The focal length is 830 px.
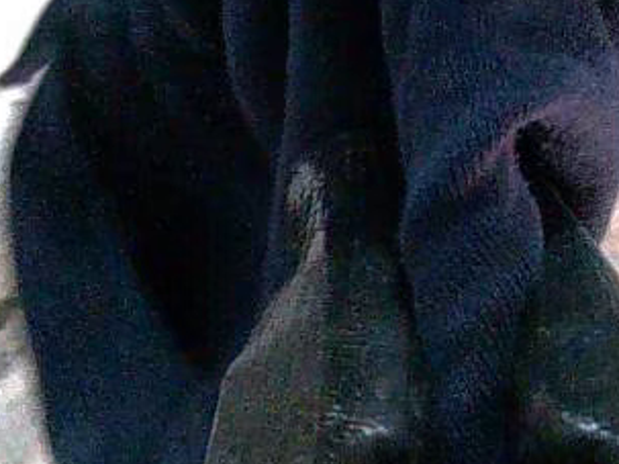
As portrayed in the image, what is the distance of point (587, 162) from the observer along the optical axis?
7.7cm

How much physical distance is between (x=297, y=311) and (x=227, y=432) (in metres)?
0.010

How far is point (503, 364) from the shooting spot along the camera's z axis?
6.3cm

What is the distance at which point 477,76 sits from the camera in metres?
0.068

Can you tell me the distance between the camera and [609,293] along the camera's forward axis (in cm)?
6.5

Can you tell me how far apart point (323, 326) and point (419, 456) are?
1.2 cm

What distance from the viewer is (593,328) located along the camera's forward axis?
6.2cm

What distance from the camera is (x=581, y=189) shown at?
0.078 meters

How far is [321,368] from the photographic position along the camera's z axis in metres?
0.061

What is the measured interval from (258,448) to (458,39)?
37 millimetres

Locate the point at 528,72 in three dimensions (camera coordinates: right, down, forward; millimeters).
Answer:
(18, -13, 68)

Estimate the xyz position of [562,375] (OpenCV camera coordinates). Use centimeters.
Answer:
(1.8, 1.0, 5.9)

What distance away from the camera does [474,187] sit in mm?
65

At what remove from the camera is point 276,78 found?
0.105 metres

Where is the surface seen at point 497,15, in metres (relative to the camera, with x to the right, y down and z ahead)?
(0.016, -0.019, 0.071)
